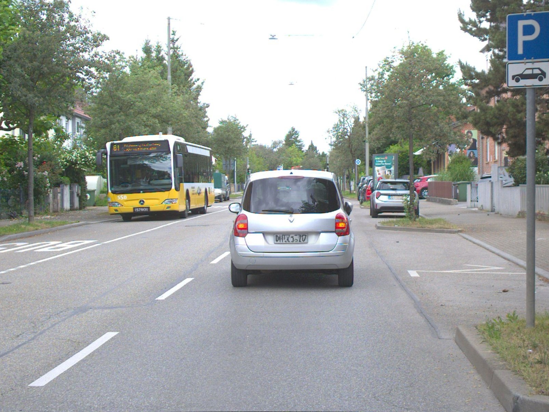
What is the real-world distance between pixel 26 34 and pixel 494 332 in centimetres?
2804

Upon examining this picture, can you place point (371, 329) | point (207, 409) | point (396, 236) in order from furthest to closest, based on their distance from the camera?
point (396, 236)
point (371, 329)
point (207, 409)

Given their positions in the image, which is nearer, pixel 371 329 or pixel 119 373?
pixel 119 373

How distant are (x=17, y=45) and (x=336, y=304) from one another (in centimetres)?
2343

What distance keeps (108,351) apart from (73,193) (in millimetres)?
41675

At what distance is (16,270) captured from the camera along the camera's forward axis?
740 inches

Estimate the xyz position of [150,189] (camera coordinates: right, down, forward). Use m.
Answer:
(-4.43, -0.59, 41.99)

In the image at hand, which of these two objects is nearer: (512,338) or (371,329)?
(512,338)

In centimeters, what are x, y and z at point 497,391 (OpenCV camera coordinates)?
(156, 129, 827)

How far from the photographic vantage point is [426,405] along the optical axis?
792 centimetres

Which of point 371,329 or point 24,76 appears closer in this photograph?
point 371,329

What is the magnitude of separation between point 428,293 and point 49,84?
2205 cm

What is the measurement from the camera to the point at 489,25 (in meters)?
42.0

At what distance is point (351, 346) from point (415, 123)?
2480 centimetres

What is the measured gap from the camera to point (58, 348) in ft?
34.1

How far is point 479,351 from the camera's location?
9.69m

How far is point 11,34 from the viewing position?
3584 cm

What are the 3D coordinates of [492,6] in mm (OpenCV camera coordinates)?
(7863, -7154, 42509)

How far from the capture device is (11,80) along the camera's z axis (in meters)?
35.0

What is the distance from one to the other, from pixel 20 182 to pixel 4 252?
21.8 m

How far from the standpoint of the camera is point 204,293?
48.5 ft

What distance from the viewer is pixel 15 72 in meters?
33.3

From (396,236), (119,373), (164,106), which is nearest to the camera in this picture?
(119,373)
